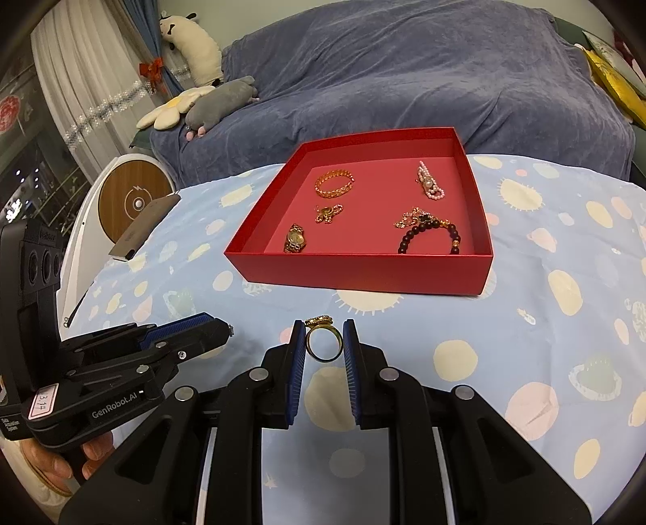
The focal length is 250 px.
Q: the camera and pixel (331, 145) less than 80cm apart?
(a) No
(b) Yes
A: b
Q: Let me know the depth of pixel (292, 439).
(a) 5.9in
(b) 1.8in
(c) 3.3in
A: a
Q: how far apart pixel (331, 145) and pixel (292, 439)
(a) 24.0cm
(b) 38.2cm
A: b
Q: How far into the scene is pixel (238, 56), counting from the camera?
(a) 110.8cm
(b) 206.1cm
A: a
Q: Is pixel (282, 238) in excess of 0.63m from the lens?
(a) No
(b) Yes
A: a
